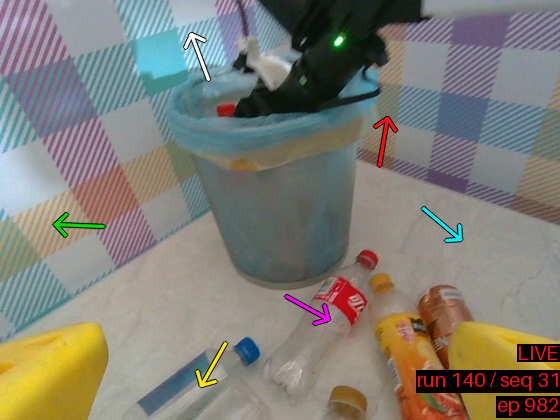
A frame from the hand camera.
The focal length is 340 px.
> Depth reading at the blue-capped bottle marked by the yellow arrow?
38.8 centimetres
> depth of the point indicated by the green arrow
54.5 centimetres
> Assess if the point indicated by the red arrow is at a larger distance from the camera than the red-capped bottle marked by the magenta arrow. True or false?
true
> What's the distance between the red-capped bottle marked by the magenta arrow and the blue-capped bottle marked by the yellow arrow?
16.8 centimetres
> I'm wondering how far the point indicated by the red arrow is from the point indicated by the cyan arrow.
34.2 centimetres
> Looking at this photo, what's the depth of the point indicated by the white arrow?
58.9 centimetres
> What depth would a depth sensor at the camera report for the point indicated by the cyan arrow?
57.8 centimetres
